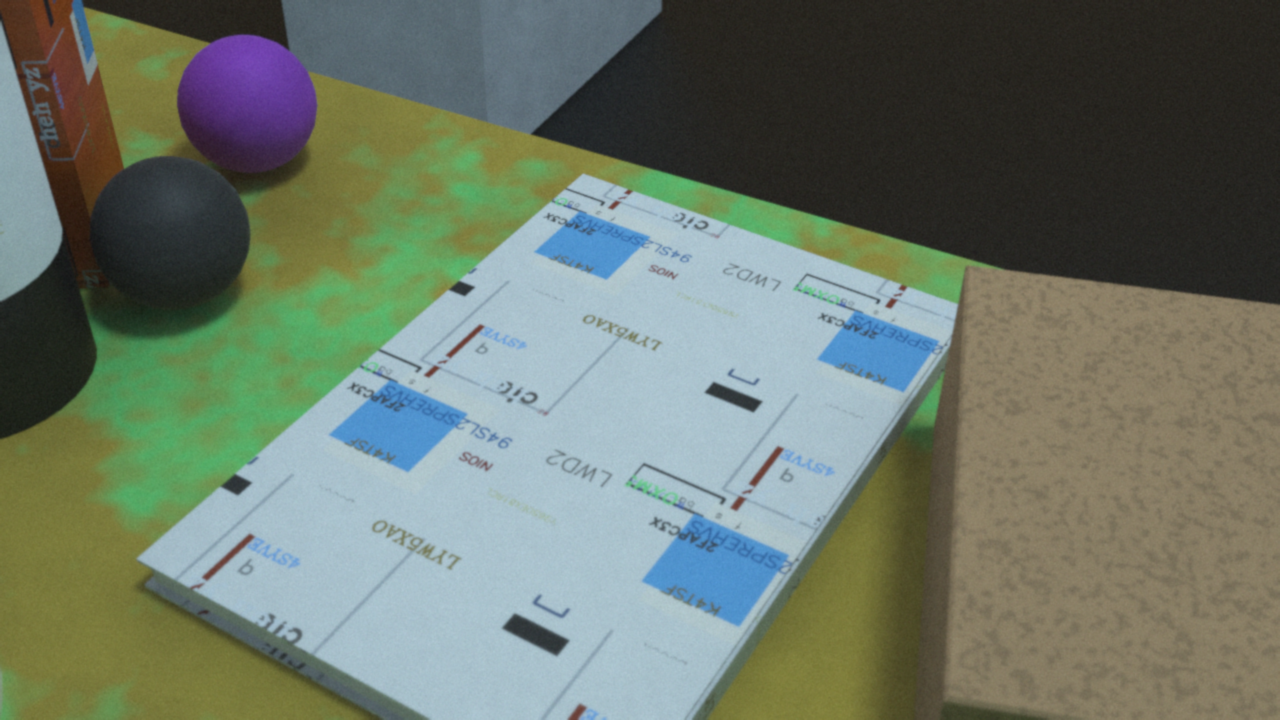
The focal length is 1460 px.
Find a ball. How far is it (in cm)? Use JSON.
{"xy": [247, 104], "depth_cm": 44.0}
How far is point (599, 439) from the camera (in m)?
0.363
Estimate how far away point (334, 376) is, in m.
0.395
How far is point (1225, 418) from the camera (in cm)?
30.8
